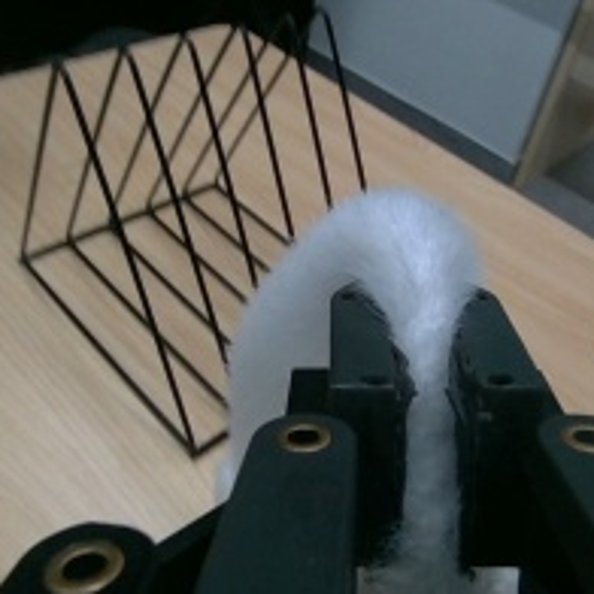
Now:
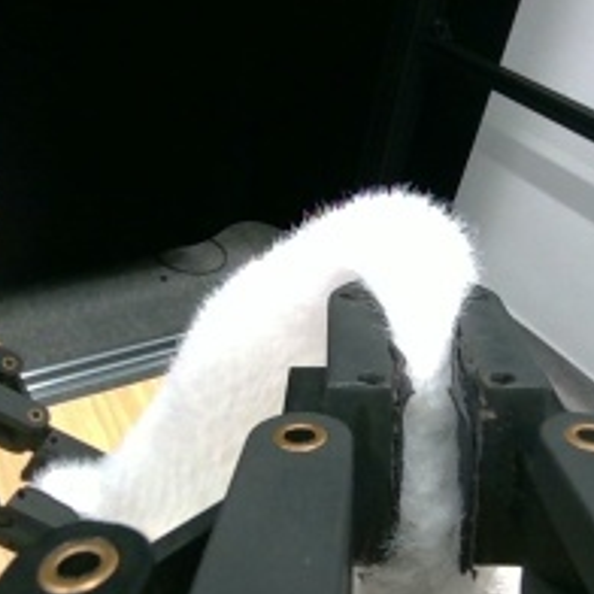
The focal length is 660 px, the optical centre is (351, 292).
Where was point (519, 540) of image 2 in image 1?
on the gripper
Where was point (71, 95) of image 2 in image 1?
out of view
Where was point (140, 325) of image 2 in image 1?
hidden
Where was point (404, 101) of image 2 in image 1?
out of view
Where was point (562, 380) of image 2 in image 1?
[439, 142]
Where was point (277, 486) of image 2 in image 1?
on the gripper
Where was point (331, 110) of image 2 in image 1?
out of view
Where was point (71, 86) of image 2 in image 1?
out of view
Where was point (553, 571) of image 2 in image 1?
on the gripper
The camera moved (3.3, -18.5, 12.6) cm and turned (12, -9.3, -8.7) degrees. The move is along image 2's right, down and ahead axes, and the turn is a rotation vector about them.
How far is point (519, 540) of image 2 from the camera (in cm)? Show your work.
Match in image 1: it moves with the camera, so can't triangulate
Depth by eye ~ 8.2 cm
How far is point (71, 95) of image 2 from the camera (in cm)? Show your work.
Match in image 1: out of view, so can't triangulate
Depth by eye ~ 132.0 cm
